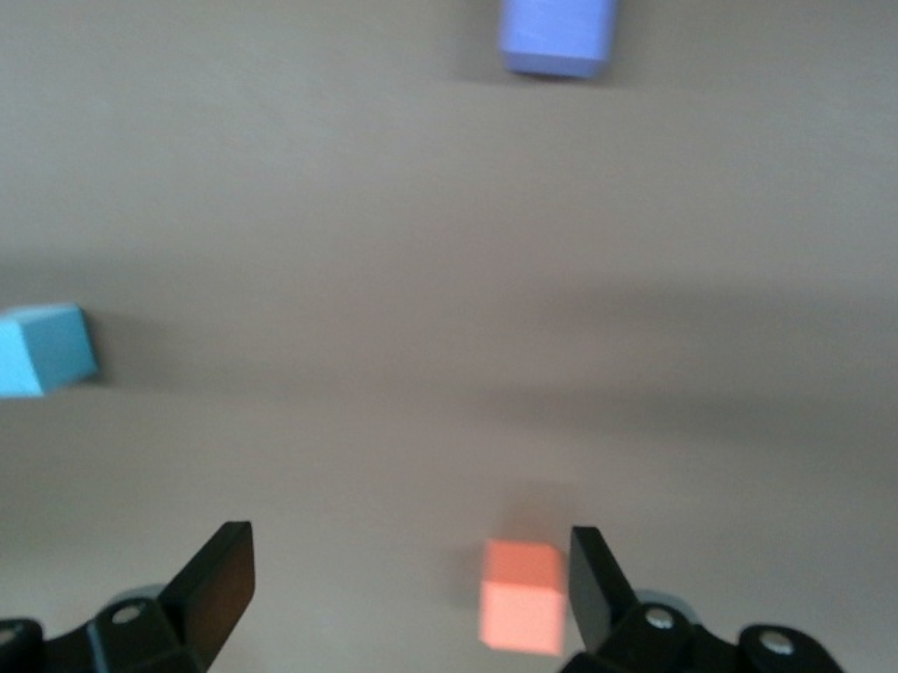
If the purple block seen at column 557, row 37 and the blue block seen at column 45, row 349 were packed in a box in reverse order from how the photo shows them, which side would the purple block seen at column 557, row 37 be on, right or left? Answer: left
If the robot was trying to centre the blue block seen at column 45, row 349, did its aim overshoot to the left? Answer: no
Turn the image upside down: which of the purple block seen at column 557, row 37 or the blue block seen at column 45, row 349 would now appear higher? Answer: the blue block
